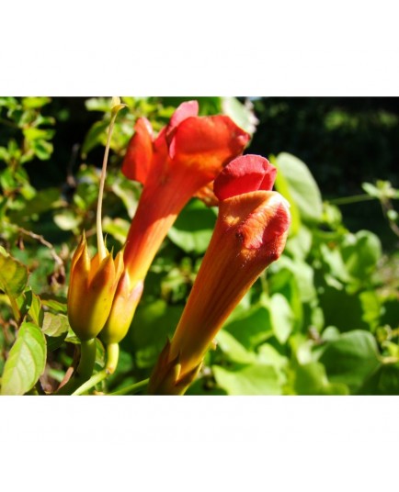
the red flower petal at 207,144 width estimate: 0.8 inches
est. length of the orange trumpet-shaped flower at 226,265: 2.8 inches
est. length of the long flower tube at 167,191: 3.2 inches
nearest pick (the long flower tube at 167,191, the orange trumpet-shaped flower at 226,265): the orange trumpet-shaped flower
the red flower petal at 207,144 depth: 11.2 inches
